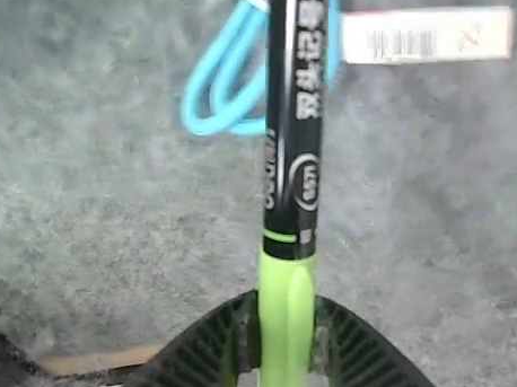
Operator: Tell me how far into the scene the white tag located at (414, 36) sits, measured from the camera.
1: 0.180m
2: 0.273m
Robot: 1
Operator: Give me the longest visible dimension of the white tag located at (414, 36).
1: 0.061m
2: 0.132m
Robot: 1
